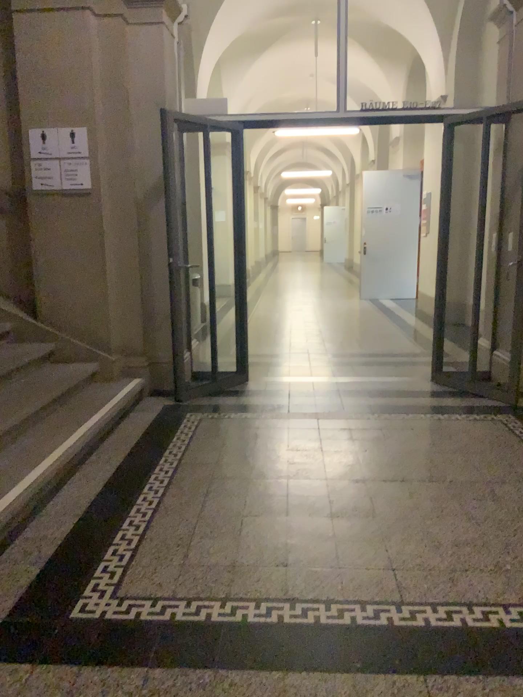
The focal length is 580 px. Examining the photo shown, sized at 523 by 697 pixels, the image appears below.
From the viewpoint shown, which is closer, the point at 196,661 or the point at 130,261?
the point at 196,661

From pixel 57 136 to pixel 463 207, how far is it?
3.05 m

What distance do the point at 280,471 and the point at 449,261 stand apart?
2428mm

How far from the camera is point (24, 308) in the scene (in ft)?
14.9

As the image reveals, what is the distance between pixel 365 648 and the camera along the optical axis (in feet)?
5.84

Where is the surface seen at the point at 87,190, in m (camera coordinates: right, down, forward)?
(-1.26, -1.09, 4.23)

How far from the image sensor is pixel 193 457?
131 inches

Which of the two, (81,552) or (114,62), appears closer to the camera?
(81,552)

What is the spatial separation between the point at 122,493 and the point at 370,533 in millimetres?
1213

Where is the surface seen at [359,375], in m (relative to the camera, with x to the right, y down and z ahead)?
(0.85, 0.30, 4.99)

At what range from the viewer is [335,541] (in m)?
2.39

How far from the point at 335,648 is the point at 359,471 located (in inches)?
54.3

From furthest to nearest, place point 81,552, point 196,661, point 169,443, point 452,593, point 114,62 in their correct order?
1. point 114,62
2. point 169,443
3. point 81,552
4. point 452,593
5. point 196,661

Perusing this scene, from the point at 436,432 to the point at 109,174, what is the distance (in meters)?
2.95

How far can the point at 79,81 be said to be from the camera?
409 cm

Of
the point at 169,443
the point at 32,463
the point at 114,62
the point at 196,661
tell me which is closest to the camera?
the point at 196,661

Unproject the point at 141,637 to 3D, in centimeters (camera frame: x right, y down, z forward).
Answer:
(-38, 94, 184)

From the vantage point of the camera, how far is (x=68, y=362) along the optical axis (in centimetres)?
429

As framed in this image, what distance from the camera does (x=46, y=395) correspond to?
3.60 meters

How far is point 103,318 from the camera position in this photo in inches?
173

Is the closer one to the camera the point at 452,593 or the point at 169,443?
the point at 452,593

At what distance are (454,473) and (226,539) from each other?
1.32 metres

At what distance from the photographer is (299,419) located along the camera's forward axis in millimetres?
3971
